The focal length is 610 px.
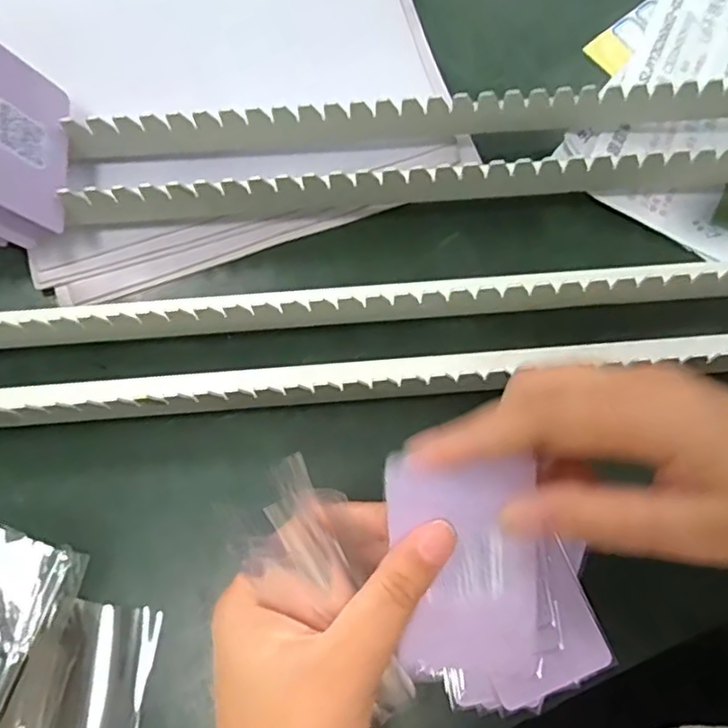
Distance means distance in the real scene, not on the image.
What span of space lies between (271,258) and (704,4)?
12.65 inches

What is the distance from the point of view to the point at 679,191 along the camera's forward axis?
35.6 cm

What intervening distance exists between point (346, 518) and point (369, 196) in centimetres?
18.6

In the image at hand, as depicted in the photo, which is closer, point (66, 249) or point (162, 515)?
point (162, 515)

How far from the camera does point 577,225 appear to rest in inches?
14.22

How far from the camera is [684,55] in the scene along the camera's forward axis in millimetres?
393

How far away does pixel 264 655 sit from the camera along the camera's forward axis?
20.2cm

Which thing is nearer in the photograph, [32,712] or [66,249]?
[32,712]

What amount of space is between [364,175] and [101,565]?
0.788 ft

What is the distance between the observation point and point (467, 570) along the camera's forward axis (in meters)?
0.222

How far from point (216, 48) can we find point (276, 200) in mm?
139

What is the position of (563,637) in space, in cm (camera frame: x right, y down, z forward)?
(9.1, 12.5, 26.5)

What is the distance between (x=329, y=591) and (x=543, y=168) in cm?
24.1

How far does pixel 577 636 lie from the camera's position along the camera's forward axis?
0.266 m

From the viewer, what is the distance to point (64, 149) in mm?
336

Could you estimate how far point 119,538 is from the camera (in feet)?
1.009

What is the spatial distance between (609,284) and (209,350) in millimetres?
206

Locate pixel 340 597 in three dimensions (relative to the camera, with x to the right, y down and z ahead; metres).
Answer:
(-0.008, 0.084, 0.210)

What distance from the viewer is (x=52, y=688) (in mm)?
282

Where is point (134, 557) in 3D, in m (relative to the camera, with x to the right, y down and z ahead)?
(-0.115, 0.099, 0.306)
